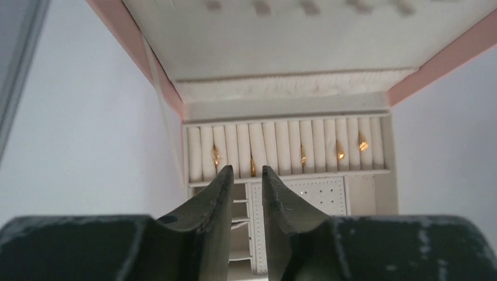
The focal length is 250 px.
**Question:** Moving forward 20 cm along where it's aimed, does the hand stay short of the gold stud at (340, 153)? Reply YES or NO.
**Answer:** NO

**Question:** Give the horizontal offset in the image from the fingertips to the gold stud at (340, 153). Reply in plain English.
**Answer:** I'd say 10.1 cm right.

